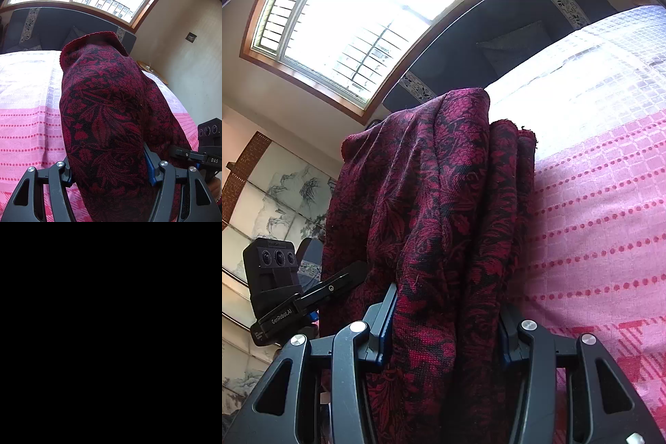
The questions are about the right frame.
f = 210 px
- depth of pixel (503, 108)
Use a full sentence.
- Looking through the camera, pixel (503, 108) is about 11.2 in away.
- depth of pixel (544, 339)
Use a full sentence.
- Looking through the camera, pixel (544, 339) is about 2.6 in away.
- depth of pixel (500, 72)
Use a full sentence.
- Looking through the camera, pixel (500, 72) is about 33.0 in away.
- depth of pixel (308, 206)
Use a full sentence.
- Looking through the camera, pixel (308, 206) is about 67.9 in away.
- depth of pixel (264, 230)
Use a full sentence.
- Looking through the camera, pixel (264, 230) is about 56.8 in away.
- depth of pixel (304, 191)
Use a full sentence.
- Looking through the camera, pixel (304, 191) is about 67.2 in away.
